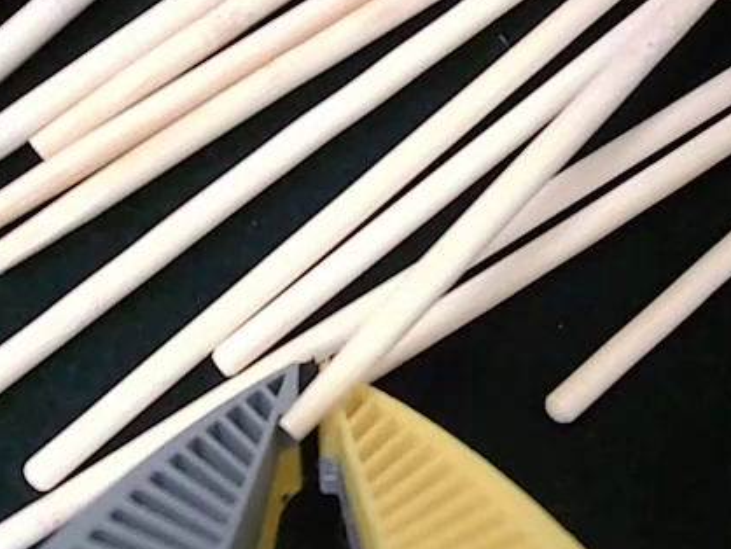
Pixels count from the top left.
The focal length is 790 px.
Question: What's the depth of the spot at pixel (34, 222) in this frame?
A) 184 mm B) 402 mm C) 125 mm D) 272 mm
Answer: C) 125 mm

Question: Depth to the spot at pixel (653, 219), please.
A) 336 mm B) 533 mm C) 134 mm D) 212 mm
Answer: C) 134 mm

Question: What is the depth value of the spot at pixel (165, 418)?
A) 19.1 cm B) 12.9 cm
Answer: B) 12.9 cm

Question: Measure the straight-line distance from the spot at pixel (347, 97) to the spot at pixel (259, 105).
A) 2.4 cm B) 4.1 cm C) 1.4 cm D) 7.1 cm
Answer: C) 1.4 cm

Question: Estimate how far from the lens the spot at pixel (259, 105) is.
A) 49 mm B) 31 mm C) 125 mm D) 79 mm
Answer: C) 125 mm

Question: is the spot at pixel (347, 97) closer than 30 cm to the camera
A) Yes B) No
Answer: A) Yes

